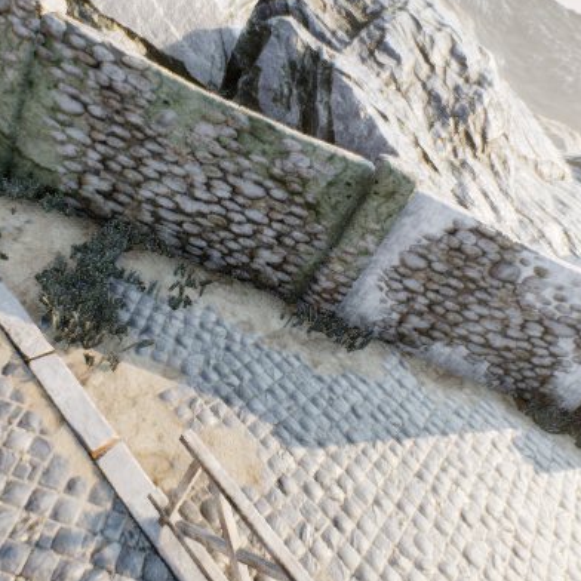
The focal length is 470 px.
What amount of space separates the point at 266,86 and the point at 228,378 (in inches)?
240

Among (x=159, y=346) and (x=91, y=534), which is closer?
(x=91, y=534)

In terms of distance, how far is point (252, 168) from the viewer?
25.2 ft

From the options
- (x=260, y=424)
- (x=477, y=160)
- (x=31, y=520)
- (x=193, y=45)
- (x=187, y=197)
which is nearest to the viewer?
(x=31, y=520)

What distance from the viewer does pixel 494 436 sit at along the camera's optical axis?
8.95 metres

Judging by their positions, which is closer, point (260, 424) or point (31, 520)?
point (31, 520)

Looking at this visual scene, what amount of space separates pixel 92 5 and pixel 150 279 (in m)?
5.15

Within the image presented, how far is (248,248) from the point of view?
28.1ft

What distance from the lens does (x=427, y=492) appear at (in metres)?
7.21

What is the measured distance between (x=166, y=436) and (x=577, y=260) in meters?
12.5

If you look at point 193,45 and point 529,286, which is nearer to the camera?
point 529,286

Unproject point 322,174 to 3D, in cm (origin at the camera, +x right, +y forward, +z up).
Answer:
(52, 768, 195)

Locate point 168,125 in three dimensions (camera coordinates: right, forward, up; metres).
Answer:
(-1.98, 7.33, 2.69)

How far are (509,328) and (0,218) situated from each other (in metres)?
9.16

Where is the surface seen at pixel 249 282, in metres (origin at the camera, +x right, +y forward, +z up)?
(-0.79, 9.00, 0.20)

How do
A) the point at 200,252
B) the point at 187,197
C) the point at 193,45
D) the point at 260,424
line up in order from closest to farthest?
the point at 260,424, the point at 187,197, the point at 200,252, the point at 193,45

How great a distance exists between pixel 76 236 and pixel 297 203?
12.4 feet

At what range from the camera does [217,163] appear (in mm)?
7670

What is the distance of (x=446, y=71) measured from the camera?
15190mm

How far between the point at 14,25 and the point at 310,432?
738 centimetres

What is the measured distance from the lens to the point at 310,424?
713 cm

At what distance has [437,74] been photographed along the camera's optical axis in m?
14.8

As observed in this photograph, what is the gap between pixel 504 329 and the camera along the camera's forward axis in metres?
9.33
